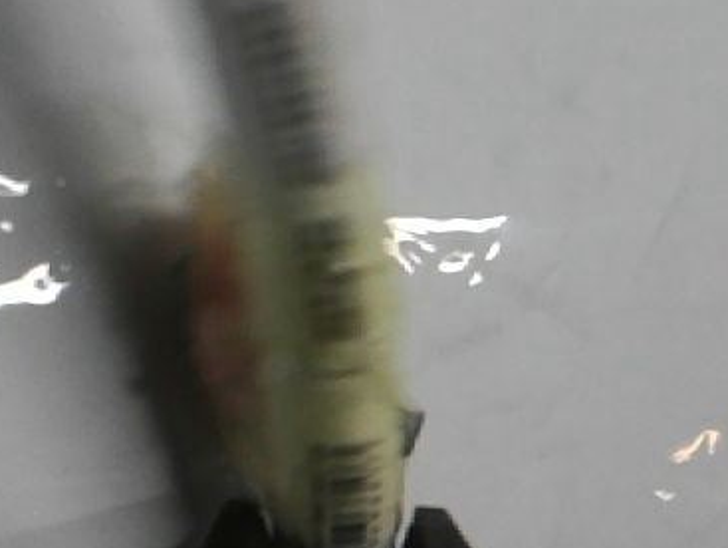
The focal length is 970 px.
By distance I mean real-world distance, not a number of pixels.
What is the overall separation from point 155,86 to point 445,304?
0.06 metres

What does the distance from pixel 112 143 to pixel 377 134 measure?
0.129 feet

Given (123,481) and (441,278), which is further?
(441,278)

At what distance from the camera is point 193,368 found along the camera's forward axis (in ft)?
0.39

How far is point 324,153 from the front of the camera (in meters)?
0.10

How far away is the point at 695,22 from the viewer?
0.18 meters

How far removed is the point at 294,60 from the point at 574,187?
0.08 m

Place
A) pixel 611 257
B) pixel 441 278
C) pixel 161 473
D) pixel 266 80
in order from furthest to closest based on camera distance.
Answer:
pixel 611 257 → pixel 441 278 → pixel 161 473 → pixel 266 80

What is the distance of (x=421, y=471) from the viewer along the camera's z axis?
0.478 ft

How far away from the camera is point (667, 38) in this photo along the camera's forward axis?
0.578 feet

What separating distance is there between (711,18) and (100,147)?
4.82 inches

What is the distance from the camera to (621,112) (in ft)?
0.56

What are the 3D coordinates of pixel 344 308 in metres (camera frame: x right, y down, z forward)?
(-0.002, 0.003, 0.093)

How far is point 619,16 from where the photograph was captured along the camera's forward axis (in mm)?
168

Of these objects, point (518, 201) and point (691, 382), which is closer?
point (518, 201)

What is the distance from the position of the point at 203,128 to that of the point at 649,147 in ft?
0.29

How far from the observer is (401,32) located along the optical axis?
5.47 inches

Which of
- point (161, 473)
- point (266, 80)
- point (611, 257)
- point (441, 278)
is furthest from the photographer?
point (611, 257)

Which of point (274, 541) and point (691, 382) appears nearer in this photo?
point (274, 541)

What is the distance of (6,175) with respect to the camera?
0.347 feet

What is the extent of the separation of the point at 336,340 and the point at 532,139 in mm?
75

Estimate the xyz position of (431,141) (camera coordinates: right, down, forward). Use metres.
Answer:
(0.010, -0.019, 0.143)

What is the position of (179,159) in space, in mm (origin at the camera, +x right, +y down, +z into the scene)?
(-22, -14, 118)
